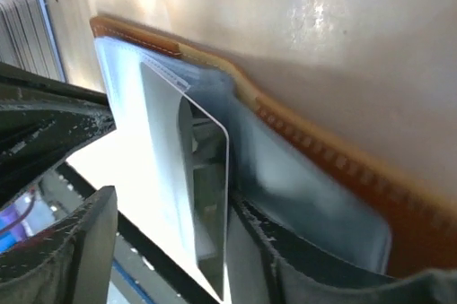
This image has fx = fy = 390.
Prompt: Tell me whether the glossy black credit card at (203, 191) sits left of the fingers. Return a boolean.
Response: false

